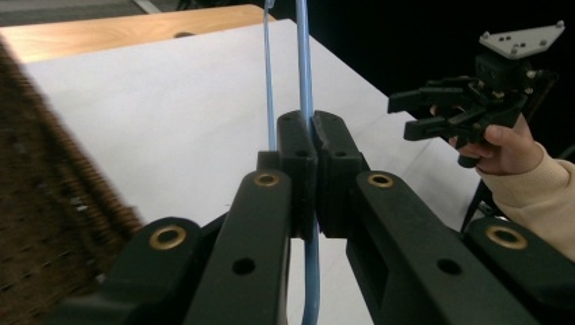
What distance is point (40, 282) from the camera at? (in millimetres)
Its depth is about 207 millimetres.
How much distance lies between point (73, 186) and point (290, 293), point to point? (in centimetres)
Approximately 19.6 centimetres.
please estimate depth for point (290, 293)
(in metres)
I'd say 0.271 metres.
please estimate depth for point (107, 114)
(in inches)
It's about 12.6 inches away.
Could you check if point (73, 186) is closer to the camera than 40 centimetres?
Yes.
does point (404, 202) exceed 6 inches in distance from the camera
No.
